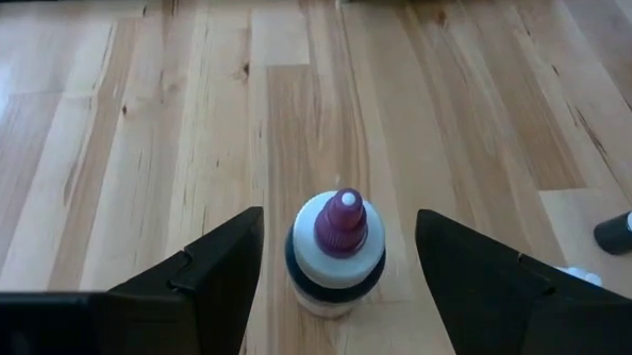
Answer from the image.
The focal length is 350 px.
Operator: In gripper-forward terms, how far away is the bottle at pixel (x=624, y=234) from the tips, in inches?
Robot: about 2.4 inches
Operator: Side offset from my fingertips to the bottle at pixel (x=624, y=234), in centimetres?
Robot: right: 15.2 centimetres
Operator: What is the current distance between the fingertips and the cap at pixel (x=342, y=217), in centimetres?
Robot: about 2.3 centimetres
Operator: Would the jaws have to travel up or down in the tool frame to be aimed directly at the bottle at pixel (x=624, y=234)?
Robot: down
